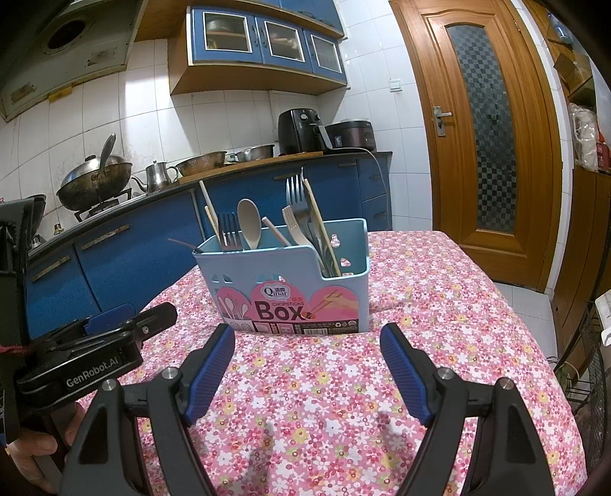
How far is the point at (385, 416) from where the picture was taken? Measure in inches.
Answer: 5.7 inches
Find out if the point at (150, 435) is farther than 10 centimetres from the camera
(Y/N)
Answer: Y
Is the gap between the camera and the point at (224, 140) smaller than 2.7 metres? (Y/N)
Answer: Y
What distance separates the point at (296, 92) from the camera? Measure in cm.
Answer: 131.4 centimetres
